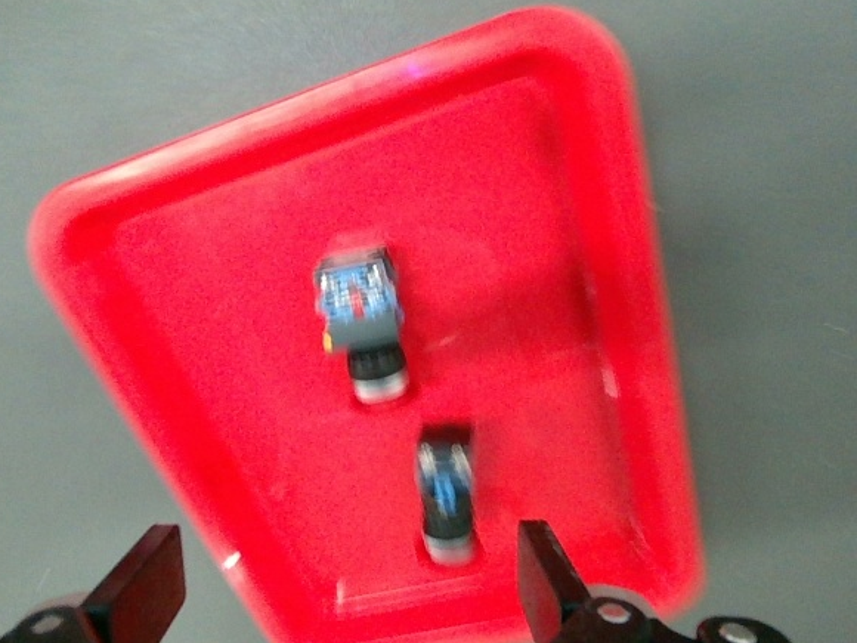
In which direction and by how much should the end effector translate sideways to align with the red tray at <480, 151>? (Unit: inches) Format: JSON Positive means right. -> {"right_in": 2.0}
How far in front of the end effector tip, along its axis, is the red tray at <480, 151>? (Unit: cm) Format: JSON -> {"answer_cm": 10.2}
